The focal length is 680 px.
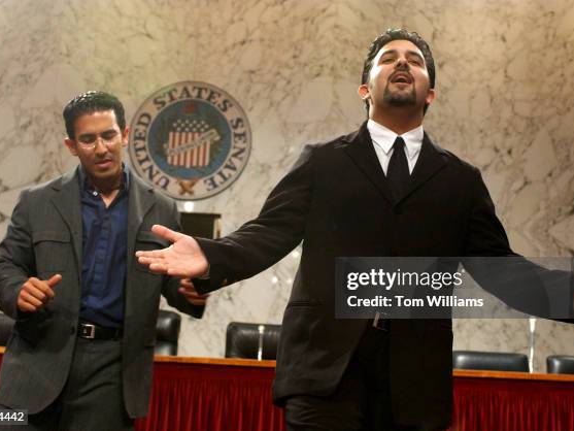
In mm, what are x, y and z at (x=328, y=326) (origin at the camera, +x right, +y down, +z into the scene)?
(101, 271, 1657)

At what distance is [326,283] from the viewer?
5.58 feet

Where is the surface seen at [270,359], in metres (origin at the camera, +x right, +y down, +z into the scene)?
(-0.10, 0.91, 4.29)

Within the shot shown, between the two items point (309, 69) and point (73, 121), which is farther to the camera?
point (309, 69)

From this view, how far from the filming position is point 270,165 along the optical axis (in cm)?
605

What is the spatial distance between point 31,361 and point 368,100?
1.35m

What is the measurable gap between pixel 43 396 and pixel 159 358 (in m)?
1.49

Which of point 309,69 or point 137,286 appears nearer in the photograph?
point 137,286

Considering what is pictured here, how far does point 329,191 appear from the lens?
178 centimetres

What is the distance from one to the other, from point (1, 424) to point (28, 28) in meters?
5.05

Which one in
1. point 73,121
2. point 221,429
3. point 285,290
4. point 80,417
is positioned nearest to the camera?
point 80,417

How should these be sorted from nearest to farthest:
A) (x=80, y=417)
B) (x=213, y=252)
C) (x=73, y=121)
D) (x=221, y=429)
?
1. (x=213, y=252)
2. (x=80, y=417)
3. (x=73, y=121)
4. (x=221, y=429)

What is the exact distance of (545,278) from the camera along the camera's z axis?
1782mm

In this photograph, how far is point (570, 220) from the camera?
19.1ft

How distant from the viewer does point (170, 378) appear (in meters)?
3.55

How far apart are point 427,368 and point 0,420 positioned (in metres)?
1.35

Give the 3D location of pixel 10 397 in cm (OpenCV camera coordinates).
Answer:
(-88, 58, 213)

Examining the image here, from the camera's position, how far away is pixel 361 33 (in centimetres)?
614

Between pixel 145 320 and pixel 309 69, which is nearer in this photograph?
pixel 145 320

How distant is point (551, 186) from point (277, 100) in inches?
98.9

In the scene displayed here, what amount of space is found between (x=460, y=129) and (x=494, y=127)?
0.30m

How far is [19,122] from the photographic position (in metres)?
6.18

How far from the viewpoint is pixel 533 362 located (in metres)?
5.60
